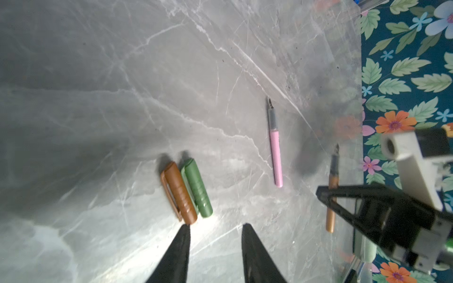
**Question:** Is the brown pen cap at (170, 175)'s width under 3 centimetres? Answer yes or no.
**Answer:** yes

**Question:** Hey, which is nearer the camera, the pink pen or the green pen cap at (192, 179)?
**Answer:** Going with the green pen cap.

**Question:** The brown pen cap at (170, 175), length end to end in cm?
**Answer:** About 6 centimetres.

